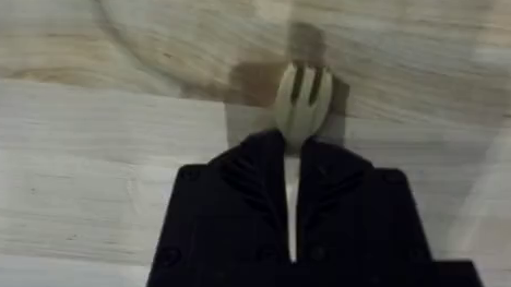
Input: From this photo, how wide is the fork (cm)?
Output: 3cm
